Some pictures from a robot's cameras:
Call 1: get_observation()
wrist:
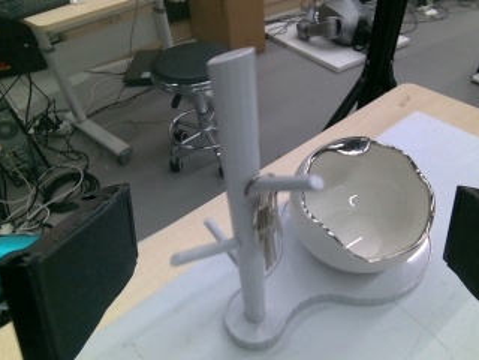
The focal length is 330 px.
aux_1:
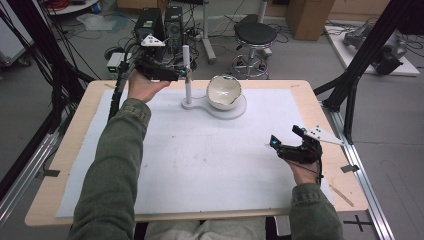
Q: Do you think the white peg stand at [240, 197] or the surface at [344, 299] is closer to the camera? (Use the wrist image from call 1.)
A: The white peg stand at [240, 197].
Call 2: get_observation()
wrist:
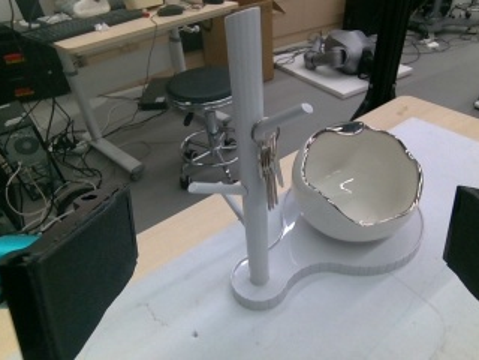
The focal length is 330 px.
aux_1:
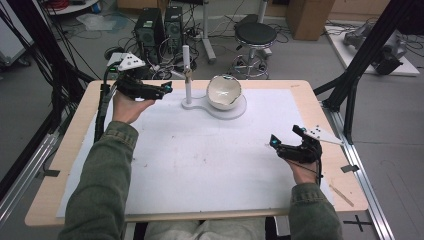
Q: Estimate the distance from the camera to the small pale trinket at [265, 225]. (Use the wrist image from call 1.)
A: 18.4 centimeters.
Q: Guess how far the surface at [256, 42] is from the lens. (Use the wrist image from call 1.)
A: 225.5 centimeters.
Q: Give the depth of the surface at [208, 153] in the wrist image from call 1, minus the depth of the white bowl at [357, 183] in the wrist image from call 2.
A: 112.7 centimeters.
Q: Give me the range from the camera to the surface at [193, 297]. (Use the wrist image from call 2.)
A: 33.4 centimeters.
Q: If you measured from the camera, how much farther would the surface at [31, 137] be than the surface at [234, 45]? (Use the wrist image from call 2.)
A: 120.1 centimeters.
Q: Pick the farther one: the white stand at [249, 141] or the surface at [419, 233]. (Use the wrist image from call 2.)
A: The surface at [419, 233].
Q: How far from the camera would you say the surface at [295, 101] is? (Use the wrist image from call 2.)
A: 209.6 centimeters.
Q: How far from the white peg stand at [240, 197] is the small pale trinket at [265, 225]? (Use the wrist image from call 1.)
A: 2.2 centimeters.
